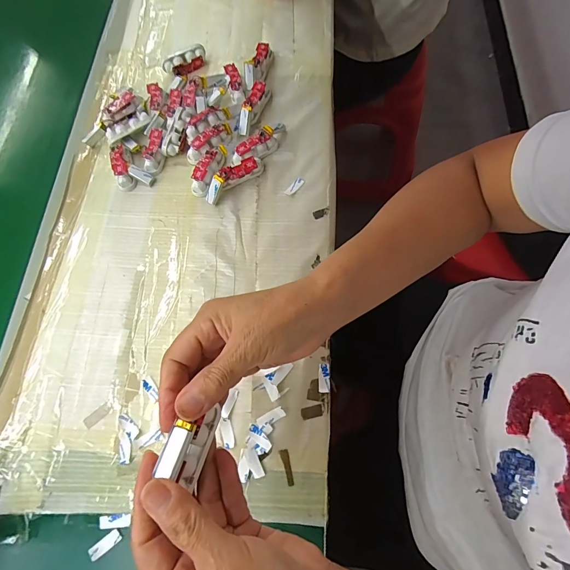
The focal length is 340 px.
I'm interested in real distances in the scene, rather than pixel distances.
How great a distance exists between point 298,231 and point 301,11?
351 mm

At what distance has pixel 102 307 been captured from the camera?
0.367 m

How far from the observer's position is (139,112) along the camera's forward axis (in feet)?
1.423

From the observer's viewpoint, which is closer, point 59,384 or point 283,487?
point 283,487

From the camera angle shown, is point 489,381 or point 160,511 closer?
point 160,511

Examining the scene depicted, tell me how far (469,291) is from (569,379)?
0.718 ft

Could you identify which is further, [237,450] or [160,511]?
[237,450]

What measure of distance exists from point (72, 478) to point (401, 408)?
0.362 m

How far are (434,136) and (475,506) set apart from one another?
4.712 feet

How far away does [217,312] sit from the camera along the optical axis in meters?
0.241

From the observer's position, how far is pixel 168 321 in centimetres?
35.8

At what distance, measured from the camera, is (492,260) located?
647mm

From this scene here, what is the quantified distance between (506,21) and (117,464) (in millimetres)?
2035

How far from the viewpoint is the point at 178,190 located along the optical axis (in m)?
0.411

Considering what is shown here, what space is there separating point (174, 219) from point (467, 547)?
1.512 ft

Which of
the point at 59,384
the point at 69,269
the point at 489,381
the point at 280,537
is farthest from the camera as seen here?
the point at 69,269

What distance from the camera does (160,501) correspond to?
0.185 metres

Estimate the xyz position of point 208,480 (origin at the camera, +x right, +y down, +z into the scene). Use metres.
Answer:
(-0.050, 0.127, 0.223)

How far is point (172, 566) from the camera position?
18.7 centimetres

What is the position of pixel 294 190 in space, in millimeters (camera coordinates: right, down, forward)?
(11, -111, 400)

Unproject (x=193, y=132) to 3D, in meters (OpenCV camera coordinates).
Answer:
(-0.110, -0.185, 0.414)

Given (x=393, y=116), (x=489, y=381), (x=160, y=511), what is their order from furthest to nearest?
1. (x=393, y=116)
2. (x=489, y=381)
3. (x=160, y=511)

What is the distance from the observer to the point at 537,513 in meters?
0.232
